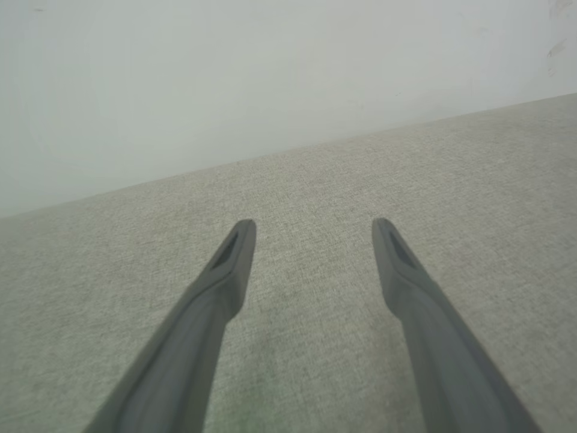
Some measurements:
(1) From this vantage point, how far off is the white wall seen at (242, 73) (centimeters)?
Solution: 43.0 cm
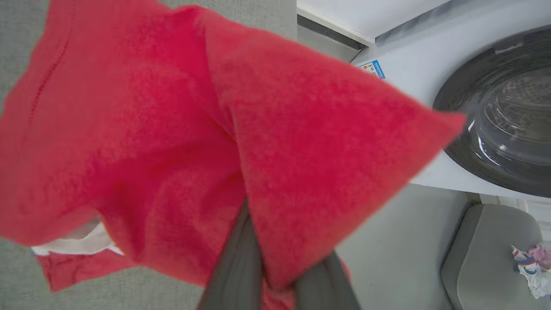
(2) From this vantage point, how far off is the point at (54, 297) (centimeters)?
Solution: 13.3 cm
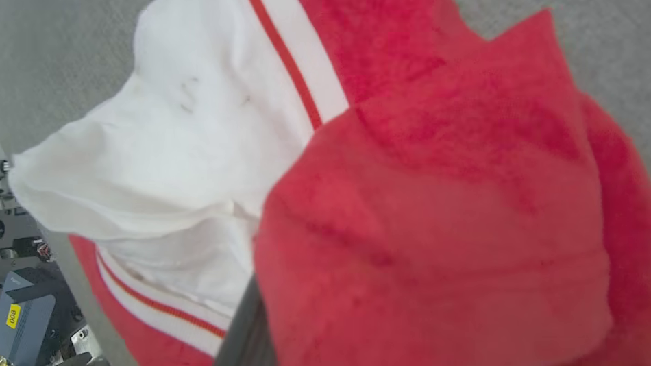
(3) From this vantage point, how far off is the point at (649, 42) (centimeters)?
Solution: 9.2 cm
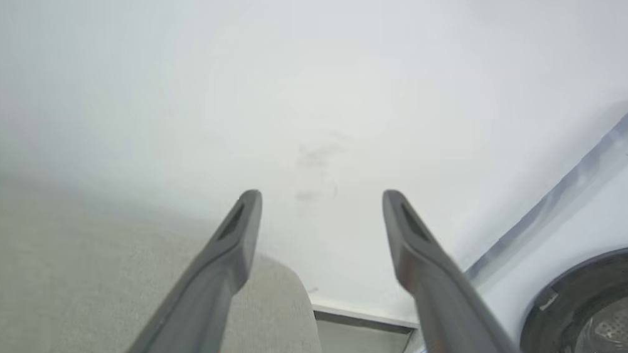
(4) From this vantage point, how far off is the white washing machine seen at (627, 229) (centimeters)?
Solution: 57.7 cm
